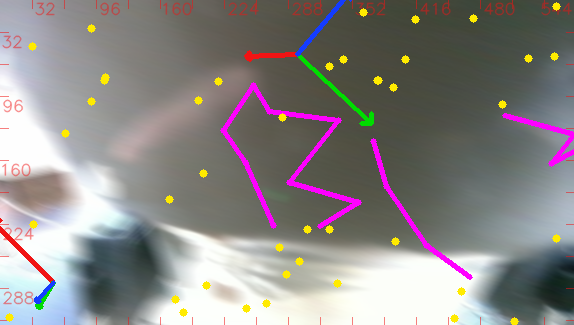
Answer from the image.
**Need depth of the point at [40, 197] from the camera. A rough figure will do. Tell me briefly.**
1.48 m, roughly.

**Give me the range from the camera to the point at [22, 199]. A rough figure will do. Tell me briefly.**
1.42 m or so.

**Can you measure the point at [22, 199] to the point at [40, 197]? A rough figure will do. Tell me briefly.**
approx 0.07 m

